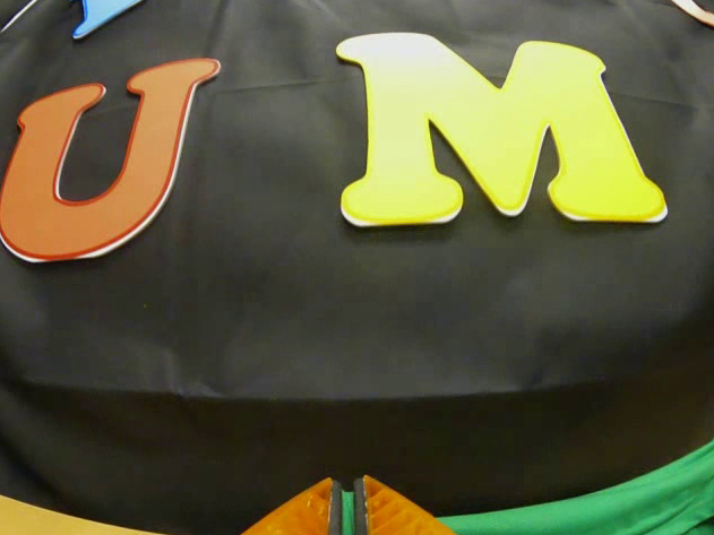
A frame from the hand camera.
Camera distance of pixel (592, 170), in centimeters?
30.9 cm from the camera.
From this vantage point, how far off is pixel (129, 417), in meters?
Pixel (129, 417) sits about 0.260 m away.
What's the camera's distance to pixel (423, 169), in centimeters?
Close to 31.3 cm.
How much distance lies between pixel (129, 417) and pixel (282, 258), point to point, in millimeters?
Approximately 224 mm.
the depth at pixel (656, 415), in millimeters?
The camera is 267 mm from pixel (656, 415).
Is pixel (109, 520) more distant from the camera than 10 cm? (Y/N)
Y
